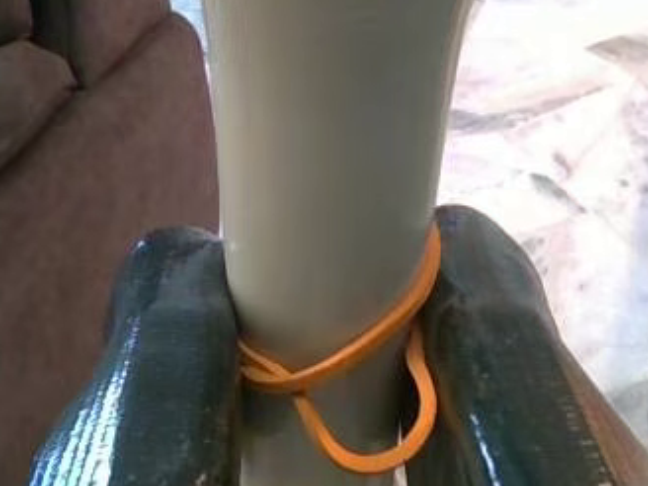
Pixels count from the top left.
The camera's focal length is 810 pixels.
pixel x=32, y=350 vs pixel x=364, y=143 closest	pixel x=364, y=143
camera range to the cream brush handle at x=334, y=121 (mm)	64
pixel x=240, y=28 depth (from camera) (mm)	61
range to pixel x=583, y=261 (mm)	1213
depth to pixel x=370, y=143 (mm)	65
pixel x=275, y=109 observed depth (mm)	64
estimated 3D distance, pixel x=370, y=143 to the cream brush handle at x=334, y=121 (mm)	4
